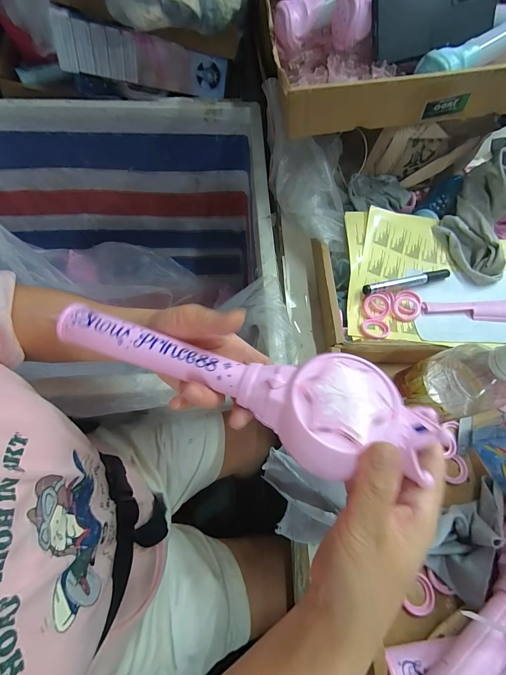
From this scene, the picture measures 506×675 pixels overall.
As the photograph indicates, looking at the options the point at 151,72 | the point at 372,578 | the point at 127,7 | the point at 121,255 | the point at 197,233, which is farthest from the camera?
the point at 197,233

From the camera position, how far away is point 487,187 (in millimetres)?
444

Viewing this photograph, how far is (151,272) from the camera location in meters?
0.80

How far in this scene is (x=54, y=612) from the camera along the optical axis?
0.636ft

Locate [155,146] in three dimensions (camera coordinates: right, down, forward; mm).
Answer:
(-227, -445, 691)

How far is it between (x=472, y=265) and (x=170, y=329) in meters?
0.46

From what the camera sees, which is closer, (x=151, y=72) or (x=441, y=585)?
(x=441, y=585)

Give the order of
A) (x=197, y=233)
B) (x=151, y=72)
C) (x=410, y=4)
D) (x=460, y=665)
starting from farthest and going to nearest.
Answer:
(x=197, y=233)
(x=151, y=72)
(x=410, y=4)
(x=460, y=665)

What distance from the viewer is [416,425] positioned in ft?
0.64

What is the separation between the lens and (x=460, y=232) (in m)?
0.46

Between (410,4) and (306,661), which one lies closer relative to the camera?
(306,661)

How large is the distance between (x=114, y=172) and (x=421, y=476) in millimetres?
875

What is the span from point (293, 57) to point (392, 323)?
39.4cm

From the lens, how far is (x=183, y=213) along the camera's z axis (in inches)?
34.12

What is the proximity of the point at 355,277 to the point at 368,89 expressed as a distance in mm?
223

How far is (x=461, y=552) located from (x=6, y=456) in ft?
1.44

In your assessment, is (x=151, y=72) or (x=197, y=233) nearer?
(x=151, y=72)

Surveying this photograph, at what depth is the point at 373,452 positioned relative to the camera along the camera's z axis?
167 mm

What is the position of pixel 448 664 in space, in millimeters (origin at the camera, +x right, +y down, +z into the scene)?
(163, 272, 247)

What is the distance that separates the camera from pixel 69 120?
0.63 metres

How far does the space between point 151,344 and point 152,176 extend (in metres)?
0.68

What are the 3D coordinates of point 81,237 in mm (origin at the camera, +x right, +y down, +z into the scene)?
(-535, -311, 922)

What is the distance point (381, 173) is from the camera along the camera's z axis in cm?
48.2
